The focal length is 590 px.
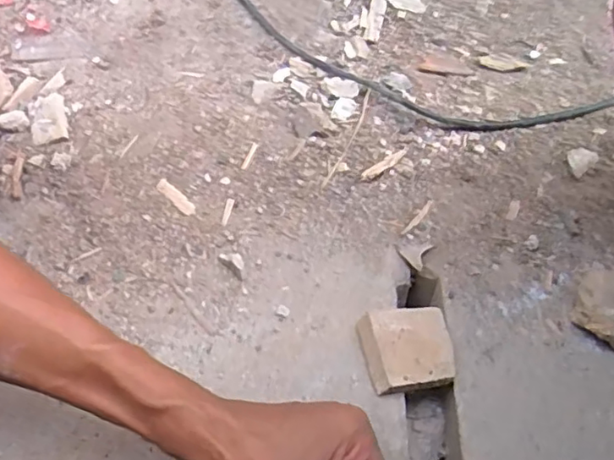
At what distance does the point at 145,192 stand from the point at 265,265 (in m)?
0.127

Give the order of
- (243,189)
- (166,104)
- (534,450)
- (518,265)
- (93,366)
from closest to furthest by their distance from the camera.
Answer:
(93,366) → (534,450) → (518,265) → (243,189) → (166,104)

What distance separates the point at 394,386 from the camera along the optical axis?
40.0 cm

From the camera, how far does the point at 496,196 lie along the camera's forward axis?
19.80 inches

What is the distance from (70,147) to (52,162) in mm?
23

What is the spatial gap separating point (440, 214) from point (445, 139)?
78 millimetres

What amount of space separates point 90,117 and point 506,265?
0.395 metres

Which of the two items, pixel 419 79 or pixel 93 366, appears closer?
pixel 93 366

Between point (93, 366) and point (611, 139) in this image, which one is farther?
point (611, 139)

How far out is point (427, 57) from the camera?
0.579m

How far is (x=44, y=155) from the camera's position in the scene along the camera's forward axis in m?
0.528

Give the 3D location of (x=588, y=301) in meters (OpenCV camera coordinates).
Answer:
(0.200, 0.051, 0.421)

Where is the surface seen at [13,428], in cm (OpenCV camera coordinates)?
(-20.1, 13.6, 40.7)

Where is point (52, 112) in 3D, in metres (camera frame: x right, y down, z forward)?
(-0.240, -0.110, 0.558)

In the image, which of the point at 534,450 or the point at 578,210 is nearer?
the point at 534,450

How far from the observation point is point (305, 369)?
1.390 feet

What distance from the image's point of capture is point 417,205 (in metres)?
0.501

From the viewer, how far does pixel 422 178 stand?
20.31 inches

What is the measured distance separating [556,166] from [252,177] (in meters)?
0.264

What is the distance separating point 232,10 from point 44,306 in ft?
1.306

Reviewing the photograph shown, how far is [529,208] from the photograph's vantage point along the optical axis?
1.627 ft

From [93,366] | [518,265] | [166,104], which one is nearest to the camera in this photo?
[93,366]

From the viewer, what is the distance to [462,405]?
0.415 m
